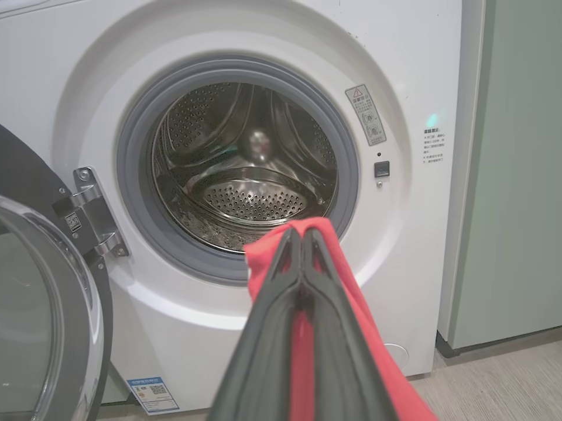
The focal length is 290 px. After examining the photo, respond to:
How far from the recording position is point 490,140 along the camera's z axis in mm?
369

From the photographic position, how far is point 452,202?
17.06 inches

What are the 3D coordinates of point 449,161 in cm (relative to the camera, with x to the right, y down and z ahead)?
(23.2, -6.7, 37.4)

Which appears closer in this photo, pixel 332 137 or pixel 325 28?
pixel 325 28

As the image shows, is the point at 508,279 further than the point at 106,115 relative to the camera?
Yes

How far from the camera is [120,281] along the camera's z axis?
0.467 metres

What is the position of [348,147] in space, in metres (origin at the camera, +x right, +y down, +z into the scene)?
(0.092, -0.087, 0.385)

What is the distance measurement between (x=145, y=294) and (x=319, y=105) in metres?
0.396

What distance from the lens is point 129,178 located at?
1.343ft

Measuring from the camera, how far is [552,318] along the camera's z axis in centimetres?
53.2

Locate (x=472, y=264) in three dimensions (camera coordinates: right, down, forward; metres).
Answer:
(0.325, 0.092, 0.460)

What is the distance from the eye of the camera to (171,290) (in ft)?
1.607

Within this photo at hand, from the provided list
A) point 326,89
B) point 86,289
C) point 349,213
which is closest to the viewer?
point 86,289

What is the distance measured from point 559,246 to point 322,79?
50.6 cm

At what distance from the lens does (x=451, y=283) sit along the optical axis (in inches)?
19.72

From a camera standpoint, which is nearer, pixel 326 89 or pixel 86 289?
pixel 86 289

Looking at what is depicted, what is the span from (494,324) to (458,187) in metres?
0.320

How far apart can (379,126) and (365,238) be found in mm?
177

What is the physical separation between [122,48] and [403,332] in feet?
2.005

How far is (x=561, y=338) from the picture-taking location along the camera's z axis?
1.985 ft

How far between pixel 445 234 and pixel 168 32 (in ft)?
1.516

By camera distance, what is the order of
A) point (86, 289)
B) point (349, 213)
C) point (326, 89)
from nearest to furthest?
1. point (86, 289)
2. point (326, 89)
3. point (349, 213)

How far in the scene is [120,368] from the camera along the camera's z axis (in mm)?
553
